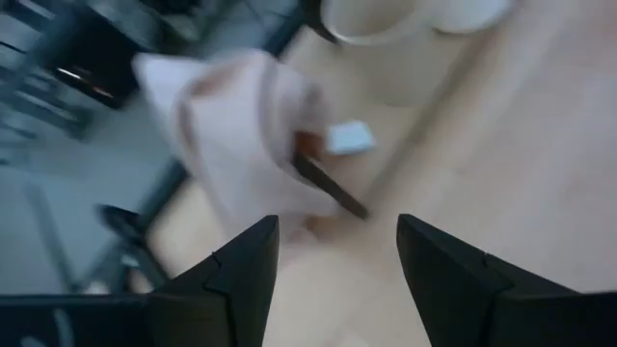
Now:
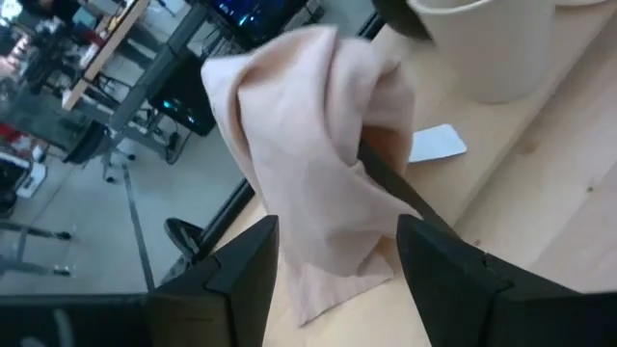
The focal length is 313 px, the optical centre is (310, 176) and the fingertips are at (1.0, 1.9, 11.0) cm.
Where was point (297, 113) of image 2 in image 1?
[241, 125]
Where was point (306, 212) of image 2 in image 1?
[250, 202]
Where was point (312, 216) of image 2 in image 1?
[255, 205]
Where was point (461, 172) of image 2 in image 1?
[368, 158]
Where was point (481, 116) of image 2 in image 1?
[383, 114]
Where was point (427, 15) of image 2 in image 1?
[345, 41]
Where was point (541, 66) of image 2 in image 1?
[424, 78]
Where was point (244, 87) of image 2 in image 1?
[193, 98]
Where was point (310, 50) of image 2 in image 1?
[251, 75]
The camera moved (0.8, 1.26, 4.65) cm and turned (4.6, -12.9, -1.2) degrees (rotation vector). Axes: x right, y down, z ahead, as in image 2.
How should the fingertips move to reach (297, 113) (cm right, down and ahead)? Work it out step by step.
In image 1: (241, 125)
Lens distortion: small
Without the rotation = (241, 125) rotated by (-4.6, 12.9, 1.2) degrees = (314, 151)
Disparity in y = 151 - 113 = 38 px
Pixels from centre = 151 - 176 = -25 px
Depth = (focal length * move down - pixels from centre * move ahead) / disparity = (313 * 1.26 - (-25) * 4.65) / 38 = (394.38 - (-116.25)) / 38 = 510.63 / 38 = 13.4 cm
Right of the camera = (x - centre x) * depth / focal length = (297 - 310) * 13.4 / 313 = -0.6 cm
Down from the camera = (y - centre y) * depth / focal length = (113 - 176) * 13.4 / 313 = -2.7 cm
From the fingertips = (right, down, depth) - fingertips = (-0.6, -2.7, 13.4) - (1.0, 1.9, 11.0) = (-1.6, -4.6, 2.4) cm
Would closing now pinch that exact spot? no
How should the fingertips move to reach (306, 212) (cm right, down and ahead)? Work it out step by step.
In image 1: (250, 202)
Lens distortion: small
Without the rotation = (250, 202) rotated by (-4.6, 12.9, 1.2) degrees = (320, 226)
Disparity in x = 320 - 306 = 14 px
Pixels from centre = 320 - 310 = 10 px
Depth = (focal length * move right - pixels from centre * move ahead) / disparity = (313 * 0.8 - 10 * 4.65) / 14 = (250.4 - 46.5) / 14 = 203.9 / 14 = 14.6 cm
Right of the camera = (x - centre x) * depth / focal length = (306 - 310) * 14.6 / 313 = -0.2 cm
Down from the camera = (y - centre y) * depth / focal length = (212 - 176) * 14.6 / 313 = 1.7 cm
From the fingertips = (right, down, depth) - fingertips = (-0.2, 1.7, 14.6) - (1.0, 1.9, 11.0) = (-1.2, -0.2, 3.6) cm
Would closing now pinch that exact spot? no
